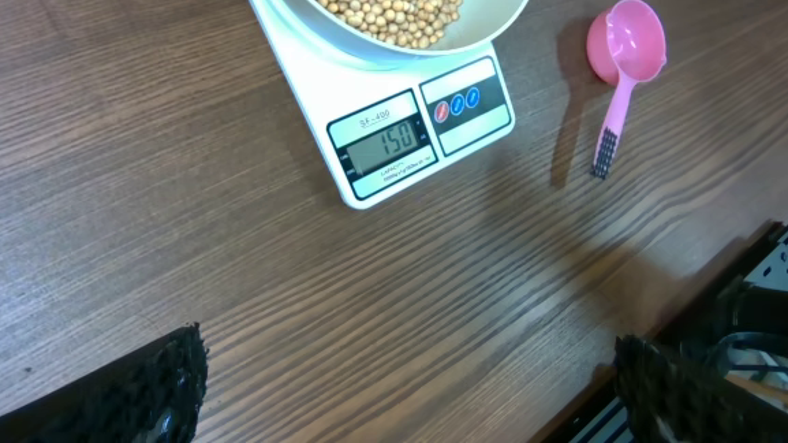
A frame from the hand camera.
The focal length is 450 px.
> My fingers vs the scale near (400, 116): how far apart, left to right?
Left 1.5 cm
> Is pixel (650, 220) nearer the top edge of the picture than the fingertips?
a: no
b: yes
b
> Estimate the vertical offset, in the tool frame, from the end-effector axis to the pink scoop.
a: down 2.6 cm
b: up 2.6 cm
b
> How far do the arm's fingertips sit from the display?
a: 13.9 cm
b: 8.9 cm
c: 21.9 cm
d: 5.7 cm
c
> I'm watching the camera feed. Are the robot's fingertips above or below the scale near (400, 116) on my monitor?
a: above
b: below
b
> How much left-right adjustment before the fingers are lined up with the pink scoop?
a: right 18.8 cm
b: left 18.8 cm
a
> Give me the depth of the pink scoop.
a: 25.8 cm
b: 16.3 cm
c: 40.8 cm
c
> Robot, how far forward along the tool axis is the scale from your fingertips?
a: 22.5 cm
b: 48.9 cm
a
